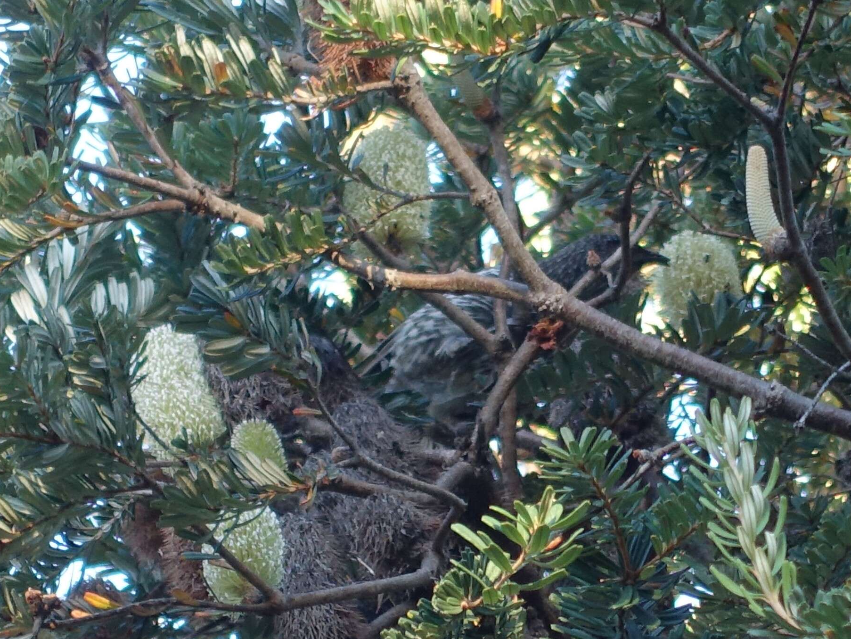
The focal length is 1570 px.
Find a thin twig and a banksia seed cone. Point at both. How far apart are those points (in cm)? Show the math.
Thin twig: pixel (163, 152), depth ≈ 94.1 cm
Banksia seed cone: pixel (175, 391), depth ≈ 98.2 cm
Offset across the image ≈ 14.4 cm
Depth offset = 98.2 − 94.1 = 4.1 cm
Total distance = √(offset across the image² + depth offset²) = √(14.4² + 4.1²) = 15.0 cm
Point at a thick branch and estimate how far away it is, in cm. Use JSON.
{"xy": [470, 177], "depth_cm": 95.0}
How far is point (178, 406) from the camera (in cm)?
97.1
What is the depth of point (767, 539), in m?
0.701
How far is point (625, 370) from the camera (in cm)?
115.3
